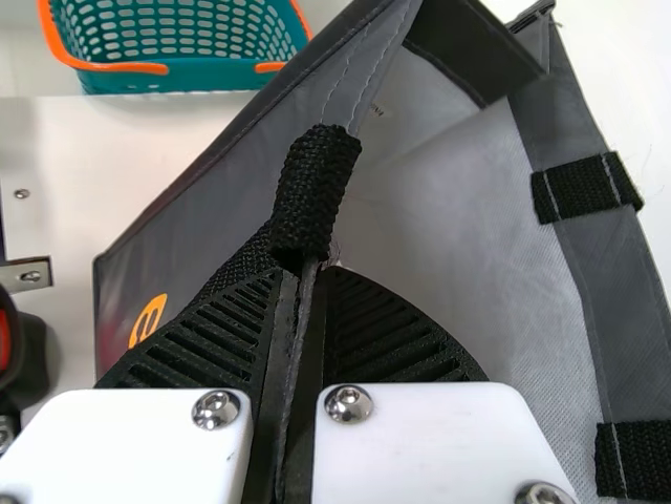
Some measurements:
<question>Using depth, how far is the point at (82,292) from the point at (133,123), in inches? Round it.</question>
<answer>~10 in</answer>
<question>What's the camera depth reading for the point at (82,292), in inches? Round it.</question>
<answer>18 in from the camera.</answer>
<question>From where this photo was taken, how far away is the point at (82,350), in inches? Round it.</question>
<answer>The depth is 17 in.</answer>
<question>whats closer to the camera the point at (134,200) or the point at (130,37)</question>
<answer>Looks like the point at (134,200).</answer>
